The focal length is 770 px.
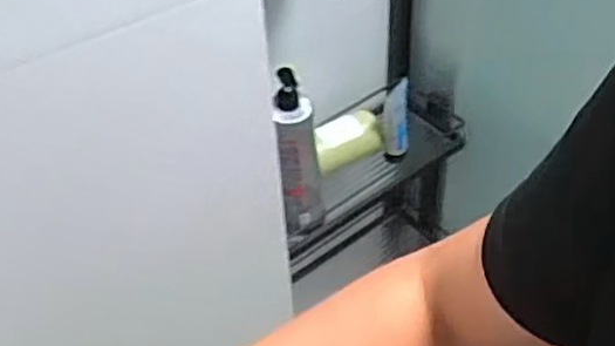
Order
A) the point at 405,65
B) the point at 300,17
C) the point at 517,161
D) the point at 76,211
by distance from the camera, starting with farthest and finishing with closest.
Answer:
the point at 300,17
the point at 405,65
the point at 517,161
the point at 76,211

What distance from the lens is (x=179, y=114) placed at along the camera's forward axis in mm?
796

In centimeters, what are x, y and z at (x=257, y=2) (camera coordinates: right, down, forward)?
(-4.9, -16.6, 75.1)

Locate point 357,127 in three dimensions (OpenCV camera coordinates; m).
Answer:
(0.080, -0.072, 1.209)

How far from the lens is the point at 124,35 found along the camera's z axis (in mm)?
699

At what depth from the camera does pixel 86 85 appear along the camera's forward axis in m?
0.728

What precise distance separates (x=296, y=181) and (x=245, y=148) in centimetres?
20.6

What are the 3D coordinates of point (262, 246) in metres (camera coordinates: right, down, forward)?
(-0.054, 0.090, 0.963)

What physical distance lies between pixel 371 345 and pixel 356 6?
1.202m

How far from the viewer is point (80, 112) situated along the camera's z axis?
750 mm

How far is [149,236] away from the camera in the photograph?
0.871 metres

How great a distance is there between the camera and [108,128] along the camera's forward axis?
0.776 meters

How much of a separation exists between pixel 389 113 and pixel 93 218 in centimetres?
48.9

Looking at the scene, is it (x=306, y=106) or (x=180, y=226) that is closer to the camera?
(x=180, y=226)

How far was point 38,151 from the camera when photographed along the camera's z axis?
760mm

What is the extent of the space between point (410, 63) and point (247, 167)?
0.545 meters

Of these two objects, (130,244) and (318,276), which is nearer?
(130,244)

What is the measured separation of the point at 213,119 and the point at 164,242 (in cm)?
15.8

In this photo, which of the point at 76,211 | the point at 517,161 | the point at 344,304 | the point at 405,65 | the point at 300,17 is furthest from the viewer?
the point at 300,17

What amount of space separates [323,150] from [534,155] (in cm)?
33.1

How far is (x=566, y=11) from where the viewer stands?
823mm

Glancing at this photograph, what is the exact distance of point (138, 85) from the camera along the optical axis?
0.751 m

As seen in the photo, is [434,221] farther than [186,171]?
Yes
